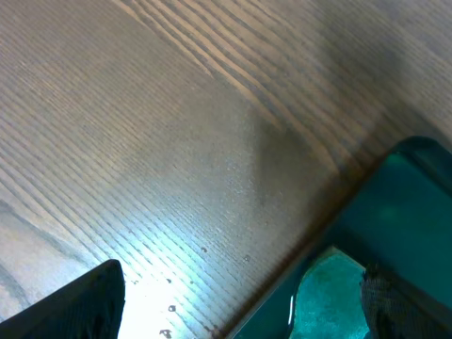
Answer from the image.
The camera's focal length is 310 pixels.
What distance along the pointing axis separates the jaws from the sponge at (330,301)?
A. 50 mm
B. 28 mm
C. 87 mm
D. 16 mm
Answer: C
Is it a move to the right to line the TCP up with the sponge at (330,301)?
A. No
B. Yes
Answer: B
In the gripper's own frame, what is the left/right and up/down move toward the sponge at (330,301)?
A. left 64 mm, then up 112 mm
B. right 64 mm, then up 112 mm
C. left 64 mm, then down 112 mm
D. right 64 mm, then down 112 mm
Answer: D
